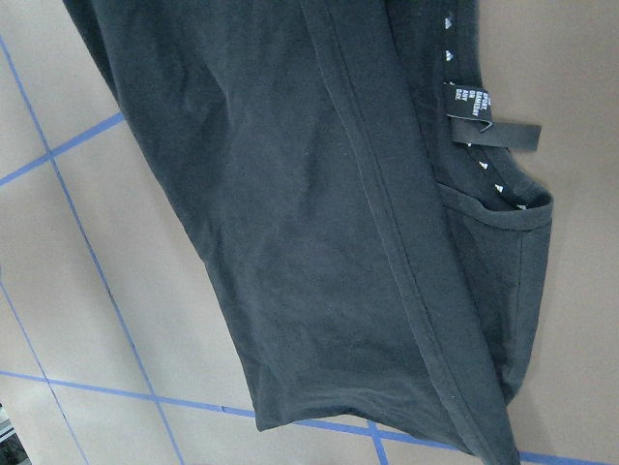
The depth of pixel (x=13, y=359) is 101.8 centimetres.
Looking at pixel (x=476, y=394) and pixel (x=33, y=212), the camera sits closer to pixel (x=476, y=394).
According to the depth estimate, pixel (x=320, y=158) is 37.9 centimetres from the camera.
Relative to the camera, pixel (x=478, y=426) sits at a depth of 37.3 centimetres.
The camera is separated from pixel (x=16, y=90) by 61.8 centimetres.
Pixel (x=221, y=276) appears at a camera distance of 49.7 centimetres.
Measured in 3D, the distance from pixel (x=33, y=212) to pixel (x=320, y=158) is 56.3 centimetres.
